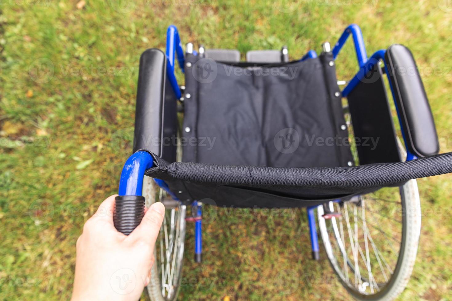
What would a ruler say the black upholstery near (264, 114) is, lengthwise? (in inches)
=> 16
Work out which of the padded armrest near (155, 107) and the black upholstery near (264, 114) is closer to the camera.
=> padded armrest
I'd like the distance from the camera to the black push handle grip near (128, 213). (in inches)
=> 16
